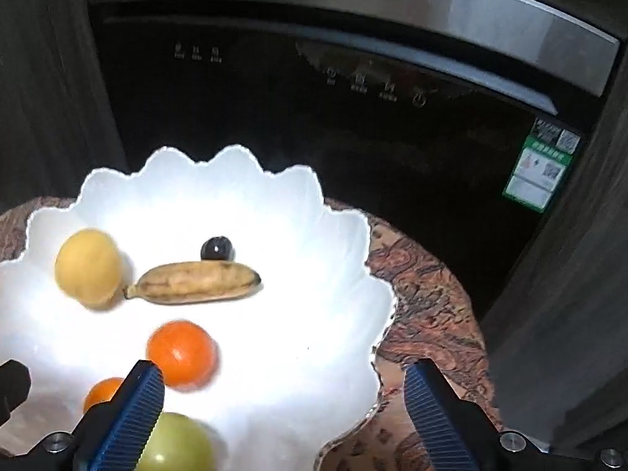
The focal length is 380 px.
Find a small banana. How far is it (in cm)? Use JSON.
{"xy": [194, 282], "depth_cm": 26.8}
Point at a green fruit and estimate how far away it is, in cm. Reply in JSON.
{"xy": [176, 454], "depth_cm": 17.6}
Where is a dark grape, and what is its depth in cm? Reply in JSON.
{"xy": [217, 248], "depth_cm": 29.0}
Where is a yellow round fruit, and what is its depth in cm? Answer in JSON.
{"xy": [89, 268], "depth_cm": 24.8}
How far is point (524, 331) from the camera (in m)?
0.405
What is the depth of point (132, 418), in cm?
8.8
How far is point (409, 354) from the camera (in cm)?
26.1
